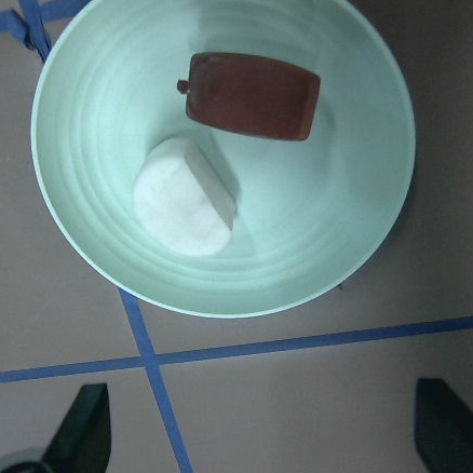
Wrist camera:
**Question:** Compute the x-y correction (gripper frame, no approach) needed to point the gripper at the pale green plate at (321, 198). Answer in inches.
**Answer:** It's 1.7 in to the right and 2.1 in up in the gripper's frame.

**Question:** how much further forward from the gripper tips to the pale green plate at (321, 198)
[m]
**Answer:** Close to 0.132 m.

